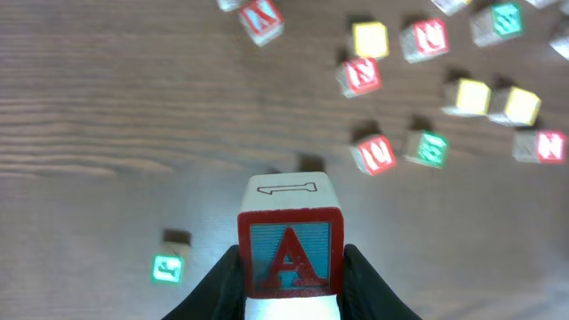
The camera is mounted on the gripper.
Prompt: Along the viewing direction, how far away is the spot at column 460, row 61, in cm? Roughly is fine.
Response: Roughly 33 cm

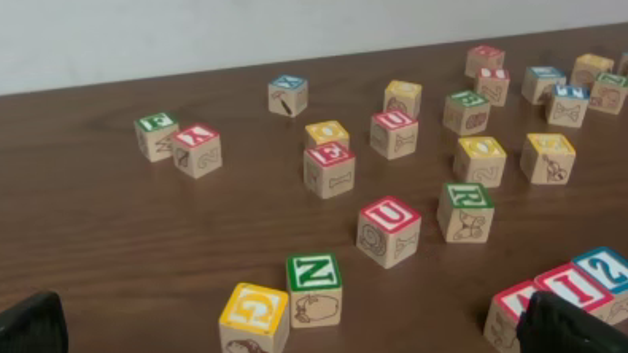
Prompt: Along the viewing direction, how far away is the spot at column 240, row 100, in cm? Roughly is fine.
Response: Roughly 54 cm

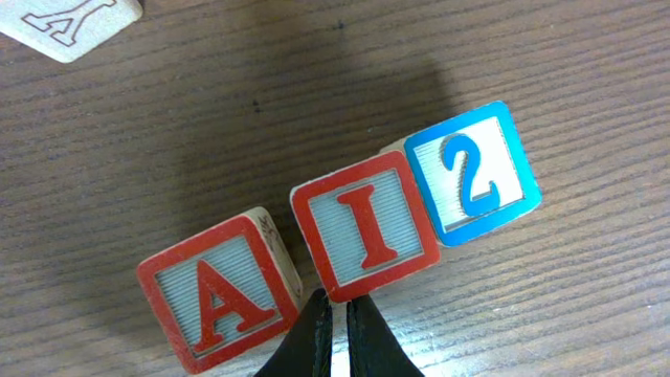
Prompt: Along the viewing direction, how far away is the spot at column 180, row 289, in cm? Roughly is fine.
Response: Roughly 8 cm

